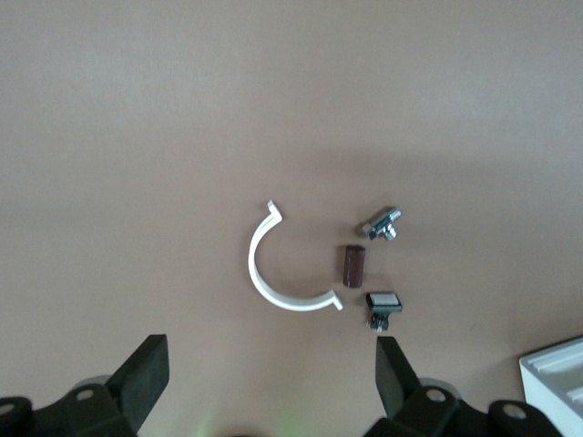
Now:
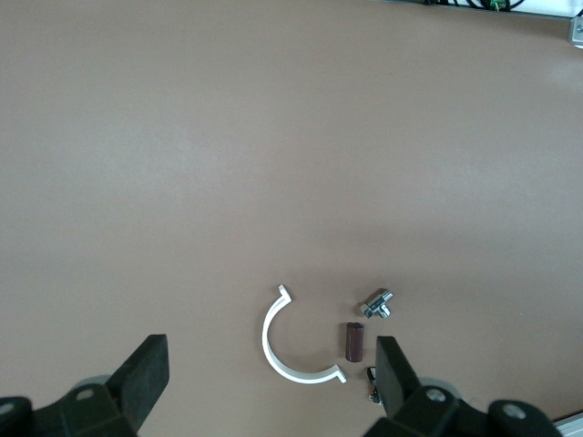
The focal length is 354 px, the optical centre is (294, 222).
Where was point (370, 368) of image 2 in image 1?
[369, 294]
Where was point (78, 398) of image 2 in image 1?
on the gripper
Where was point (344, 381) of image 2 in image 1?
[341, 307]
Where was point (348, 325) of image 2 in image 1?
[347, 248]
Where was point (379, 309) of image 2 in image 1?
[384, 229]
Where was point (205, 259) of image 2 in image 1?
[177, 170]
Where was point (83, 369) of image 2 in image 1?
[44, 295]
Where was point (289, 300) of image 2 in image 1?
[279, 219]
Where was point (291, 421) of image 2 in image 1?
[282, 347]
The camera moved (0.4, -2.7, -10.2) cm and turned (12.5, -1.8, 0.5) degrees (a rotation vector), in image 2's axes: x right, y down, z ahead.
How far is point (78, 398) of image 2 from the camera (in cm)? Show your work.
Match in image 1: it moves with the camera, so can't triangulate
Depth ≈ 10.2 cm
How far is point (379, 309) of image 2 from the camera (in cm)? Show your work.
Match in image 1: (384, 229)
Lens distortion: small
With the camera's turn undone = (384, 229) rotated by (-12.5, 1.8, -0.5) degrees = (399, 307)
Disparity in x = 399 − 379 = 20 px
Pixels from centre = 399 − 294 = 105 px
Depth = (focal length × move right − pixels from centre × move ahead) / disparity = (354 × 0.4 − 105 × (-10.2)) / 20 = (141.6 − (-1071)) / 20 = 1212.6 / 20 = 60.6 cm
